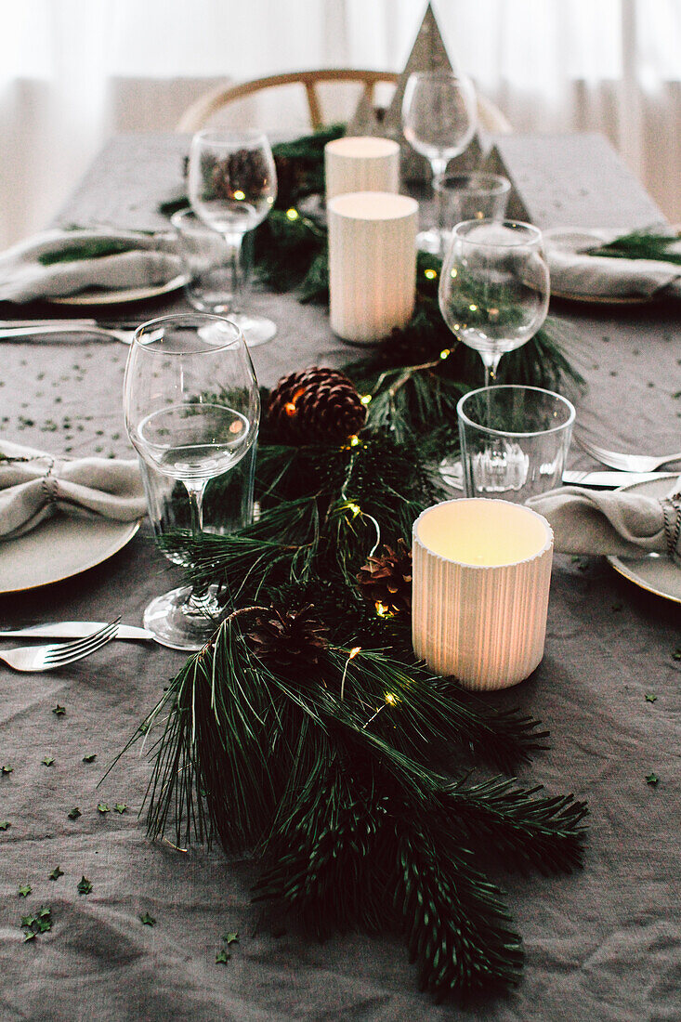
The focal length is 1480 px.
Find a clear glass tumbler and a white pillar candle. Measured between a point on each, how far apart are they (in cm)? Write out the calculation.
Clear glass tumbler: pixel (514, 440), depth: about 90.1 cm
White pillar candle: pixel (481, 590), depth: about 79.5 cm
Gap in the image plane: about 9.0 cm
Depth gap = 90.1 - 79.5 = 10.6 cm
Total distance = sqrt(gap in the image plane^2 + depth gap^2) = sqrt(9.0^2 + 10.6^2) = 13.9 cm
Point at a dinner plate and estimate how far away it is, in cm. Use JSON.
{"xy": [121, 294], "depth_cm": 136.8}
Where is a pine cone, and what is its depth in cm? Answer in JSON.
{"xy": [315, 407], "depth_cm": 102.8}
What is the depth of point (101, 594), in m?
0.932
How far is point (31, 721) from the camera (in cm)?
82.9
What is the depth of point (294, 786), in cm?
75.3
